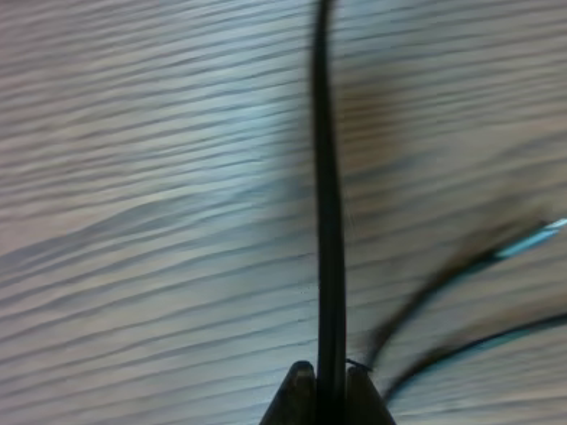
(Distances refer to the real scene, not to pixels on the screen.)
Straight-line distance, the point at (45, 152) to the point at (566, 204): 21 cm.
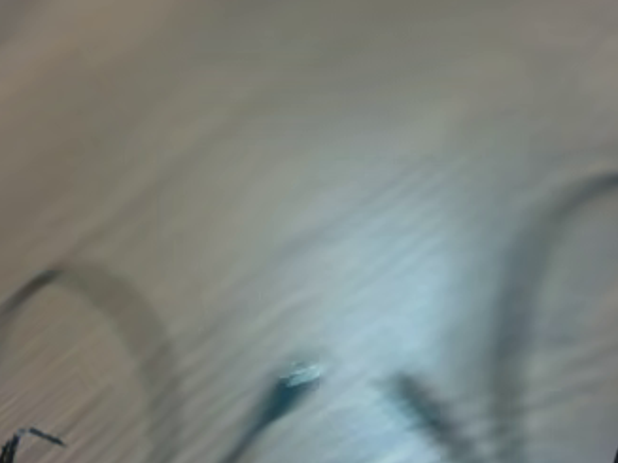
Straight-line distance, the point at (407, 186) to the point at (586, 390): 13 cm.
